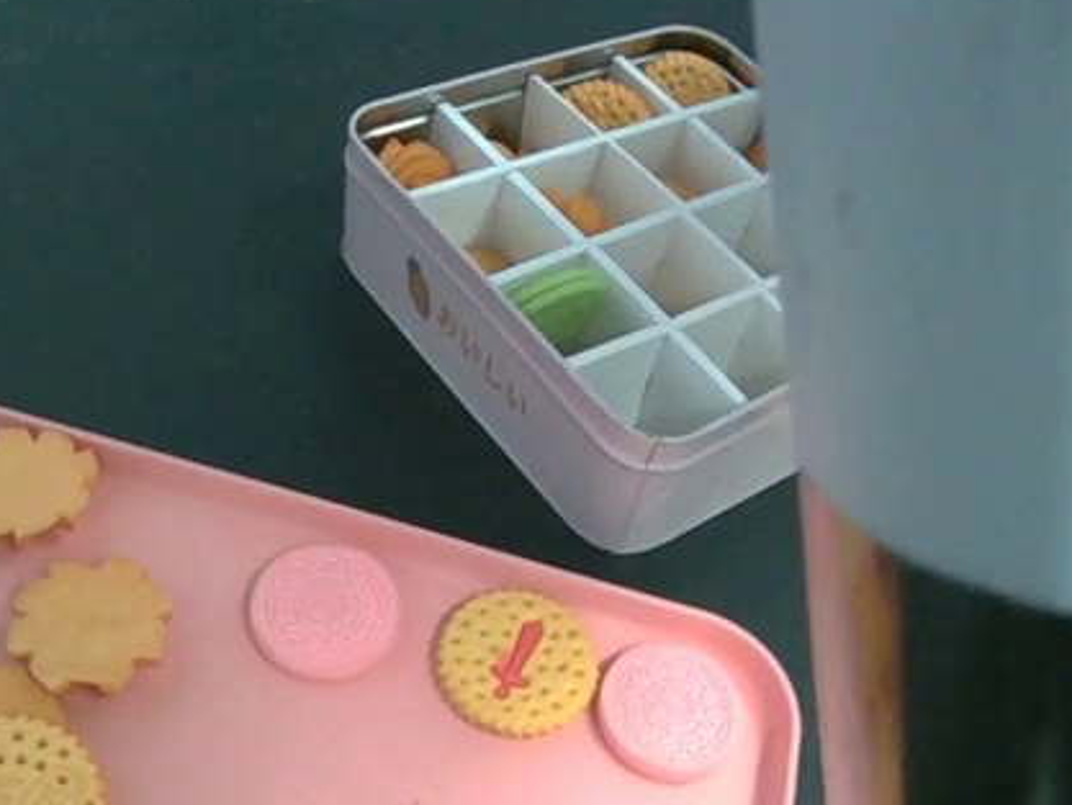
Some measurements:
Query: If the arm was aimed at the orange cookie seen at (24, 474) but stopped at the pale pink cookie seen at (327, 590), on which side of its target did it miss, left or right?
Result: right
Query: If the orange cookie seen at (24, 474) started tipping sideways toward the pale pink cookie seen at (327, 590), which side of the orange cookie seen at (24, 474), left or right as the camera sees it, would need a brace?
Result: right
